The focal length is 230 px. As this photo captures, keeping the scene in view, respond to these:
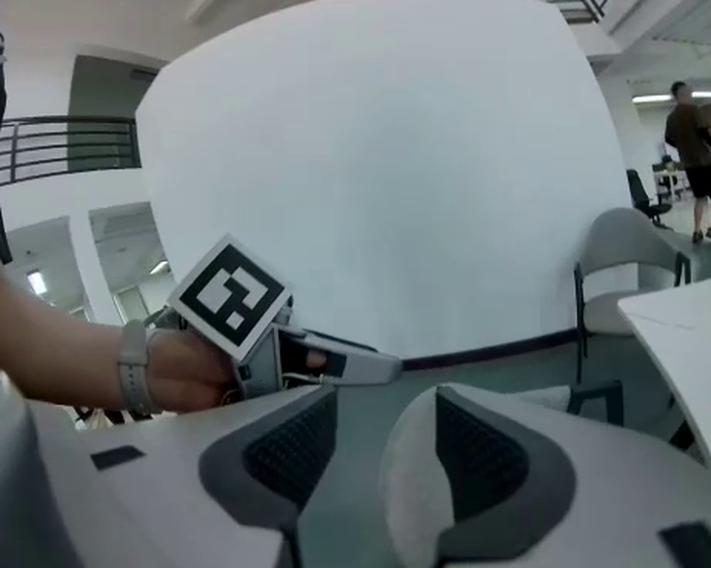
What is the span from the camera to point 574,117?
28.23 inches

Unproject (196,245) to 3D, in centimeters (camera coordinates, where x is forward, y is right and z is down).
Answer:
(206.3, -156.6, -36.2)

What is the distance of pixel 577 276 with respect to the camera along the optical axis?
714mm

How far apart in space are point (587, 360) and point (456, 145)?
1405 millimetres

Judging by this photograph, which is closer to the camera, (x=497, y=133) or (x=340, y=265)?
(x=497, y=133)

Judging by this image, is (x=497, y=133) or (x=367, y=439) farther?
(x=367, y=439)

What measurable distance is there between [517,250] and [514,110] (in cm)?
75.9

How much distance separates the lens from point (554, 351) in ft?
3.574

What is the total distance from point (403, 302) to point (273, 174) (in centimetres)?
123.8

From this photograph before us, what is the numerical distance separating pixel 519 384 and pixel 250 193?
2.168 meters

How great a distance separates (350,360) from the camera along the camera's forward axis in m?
0.184

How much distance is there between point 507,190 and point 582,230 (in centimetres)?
48.8

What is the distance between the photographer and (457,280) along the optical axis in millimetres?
1252

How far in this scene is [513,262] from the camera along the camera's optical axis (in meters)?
1.095

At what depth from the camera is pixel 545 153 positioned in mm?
853

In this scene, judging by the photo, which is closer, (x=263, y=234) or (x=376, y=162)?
(x=376, y=162)

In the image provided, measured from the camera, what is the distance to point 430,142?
1.071 metres

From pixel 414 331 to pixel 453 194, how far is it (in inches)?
34.53

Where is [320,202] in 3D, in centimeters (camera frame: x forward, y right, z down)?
(141.9, -22.5, -51.3)

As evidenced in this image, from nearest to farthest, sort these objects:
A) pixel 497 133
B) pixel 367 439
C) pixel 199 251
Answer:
1. pixel 497 133
2. pixel 367 439
3. pixel 199 251

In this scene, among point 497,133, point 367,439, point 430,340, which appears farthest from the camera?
point 430,340

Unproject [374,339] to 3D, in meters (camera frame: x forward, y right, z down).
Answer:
(1.603, 0.131, 0.391)

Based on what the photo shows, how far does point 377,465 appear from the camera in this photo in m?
0.981
